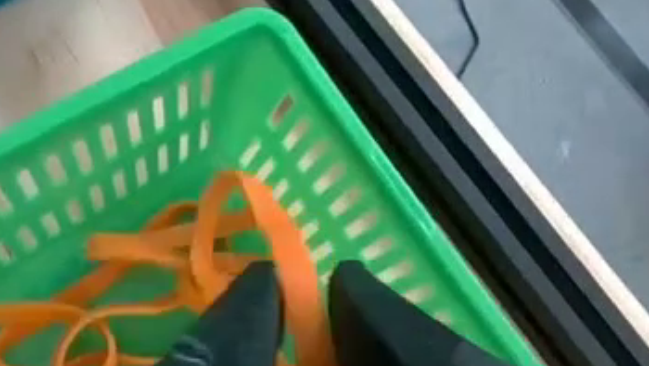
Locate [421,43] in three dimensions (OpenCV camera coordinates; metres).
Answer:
(0.033, -0.048, 0.215)

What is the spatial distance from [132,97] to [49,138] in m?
0.02

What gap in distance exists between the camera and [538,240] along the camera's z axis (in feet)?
0.64

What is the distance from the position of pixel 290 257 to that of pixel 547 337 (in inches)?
4.71

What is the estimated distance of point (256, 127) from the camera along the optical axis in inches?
6.40

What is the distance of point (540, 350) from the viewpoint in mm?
196

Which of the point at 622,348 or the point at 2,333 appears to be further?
the point at 622,348

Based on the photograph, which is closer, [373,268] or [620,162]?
[373,268]

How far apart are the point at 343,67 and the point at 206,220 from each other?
0.07 metres

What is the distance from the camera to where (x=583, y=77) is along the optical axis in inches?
53.62

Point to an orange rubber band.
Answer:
(306, 305)

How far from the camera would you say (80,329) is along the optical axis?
5.93 inches

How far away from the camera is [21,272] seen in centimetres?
15.6

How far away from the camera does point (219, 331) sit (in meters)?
0.07

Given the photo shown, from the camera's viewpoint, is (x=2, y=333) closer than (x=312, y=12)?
Yes

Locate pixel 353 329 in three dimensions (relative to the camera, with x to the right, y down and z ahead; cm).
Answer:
(0.4, 2.1, 8.8)

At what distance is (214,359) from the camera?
2.66 inches

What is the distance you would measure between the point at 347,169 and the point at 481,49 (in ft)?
4.06
